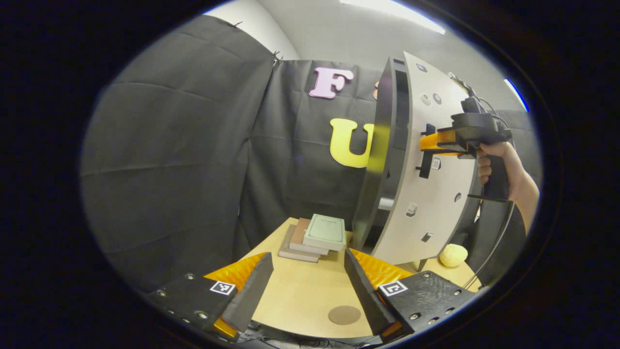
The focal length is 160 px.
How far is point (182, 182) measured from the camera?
1.806 ft

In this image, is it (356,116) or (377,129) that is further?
(356,116)

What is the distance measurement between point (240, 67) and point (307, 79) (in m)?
0.511

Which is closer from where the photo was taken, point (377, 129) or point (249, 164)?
point (377, 129)

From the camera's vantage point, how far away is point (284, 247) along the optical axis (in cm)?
59.5

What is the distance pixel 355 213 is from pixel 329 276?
15.62 inches

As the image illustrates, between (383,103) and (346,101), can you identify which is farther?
(346,101)

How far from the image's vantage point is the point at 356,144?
91.3cm

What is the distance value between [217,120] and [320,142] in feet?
2.097

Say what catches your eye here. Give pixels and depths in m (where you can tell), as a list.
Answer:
- wooden table [300,291]: 0.393 m
- door [426,208]
- round brown coaster [344,315]
- yellow lumpy ball [453,255]

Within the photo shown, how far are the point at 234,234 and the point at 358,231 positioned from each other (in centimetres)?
87.4

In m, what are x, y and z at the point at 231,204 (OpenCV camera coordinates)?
(-0.491, 0.199, 0.894)

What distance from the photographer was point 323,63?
3.023ft

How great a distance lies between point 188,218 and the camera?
58.9 centimetres

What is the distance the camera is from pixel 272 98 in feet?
3.163

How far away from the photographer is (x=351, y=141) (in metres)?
0.917

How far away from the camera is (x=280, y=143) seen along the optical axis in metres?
0.975

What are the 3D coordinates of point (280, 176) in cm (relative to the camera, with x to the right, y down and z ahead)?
(-18.4, -0.6, 99.9)
